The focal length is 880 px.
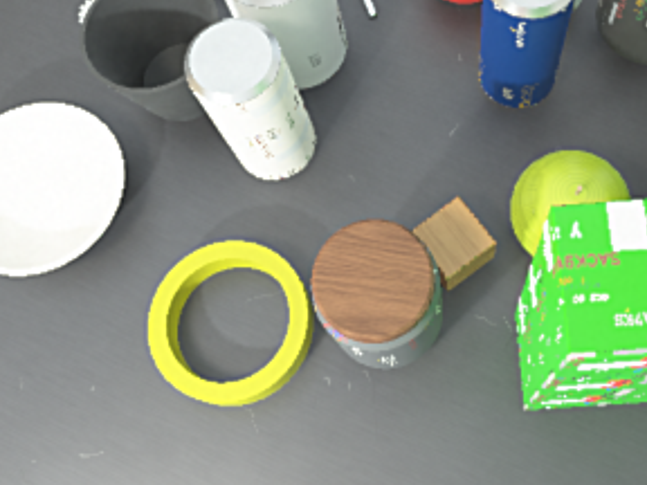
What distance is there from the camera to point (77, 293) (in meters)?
0.600

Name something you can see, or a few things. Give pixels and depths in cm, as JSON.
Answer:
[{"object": "cup", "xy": [149, 39], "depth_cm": 61.8}]

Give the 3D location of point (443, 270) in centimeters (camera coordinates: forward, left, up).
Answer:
(53.0, -7.3, -1.7)

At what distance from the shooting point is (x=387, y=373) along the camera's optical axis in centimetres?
55.7

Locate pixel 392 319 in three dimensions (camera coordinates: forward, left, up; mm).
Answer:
(459, -36, -39)

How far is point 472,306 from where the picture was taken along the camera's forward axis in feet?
1.836

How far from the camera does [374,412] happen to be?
553 millimetres

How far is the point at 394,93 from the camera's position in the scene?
0.605 metres

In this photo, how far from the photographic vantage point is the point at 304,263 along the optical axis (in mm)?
583

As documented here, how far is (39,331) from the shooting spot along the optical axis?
0.597 metres

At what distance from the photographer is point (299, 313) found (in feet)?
1.806
